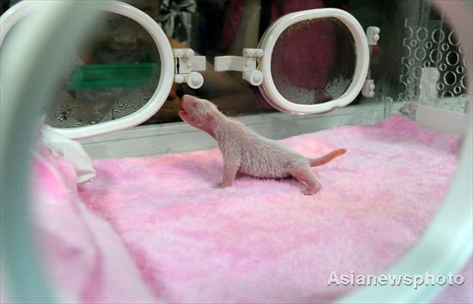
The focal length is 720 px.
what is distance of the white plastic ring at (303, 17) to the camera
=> 105.6 centimeters.
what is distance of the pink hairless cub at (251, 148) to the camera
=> 89.7 centimeters.
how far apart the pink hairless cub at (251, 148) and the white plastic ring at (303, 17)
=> 26.2 centimeters.
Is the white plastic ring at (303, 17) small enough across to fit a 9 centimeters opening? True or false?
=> False.
